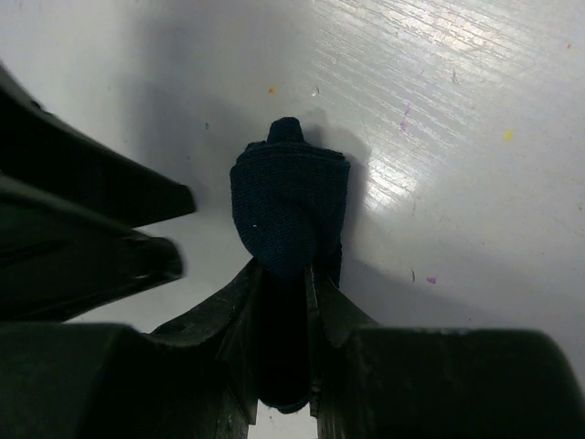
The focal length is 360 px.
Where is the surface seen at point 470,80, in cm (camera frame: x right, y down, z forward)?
(5.1, -4.1, 10.6)

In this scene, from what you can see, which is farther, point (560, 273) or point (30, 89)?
point (30, 89)

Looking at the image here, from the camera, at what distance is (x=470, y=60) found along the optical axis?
0.344 ft

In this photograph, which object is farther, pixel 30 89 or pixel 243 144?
pixel 30 89

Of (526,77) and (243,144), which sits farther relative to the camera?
(243,144)

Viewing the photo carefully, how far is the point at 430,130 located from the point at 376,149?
0.020m

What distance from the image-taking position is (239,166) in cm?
12.7

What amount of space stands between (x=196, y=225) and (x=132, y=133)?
71mm

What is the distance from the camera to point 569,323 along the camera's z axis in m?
0.105

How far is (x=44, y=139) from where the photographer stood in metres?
0.156

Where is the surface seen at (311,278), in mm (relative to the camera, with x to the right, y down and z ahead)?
(3, 19, 112)

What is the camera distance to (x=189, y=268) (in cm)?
20.9

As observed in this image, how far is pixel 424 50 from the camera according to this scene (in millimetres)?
111

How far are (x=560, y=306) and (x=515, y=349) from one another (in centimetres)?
9.4

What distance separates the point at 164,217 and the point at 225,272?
1.67 inches

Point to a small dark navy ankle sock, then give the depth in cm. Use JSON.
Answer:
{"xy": [288, 215], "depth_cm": 12.4}

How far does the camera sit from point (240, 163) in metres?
0.127

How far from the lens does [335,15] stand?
125 mm
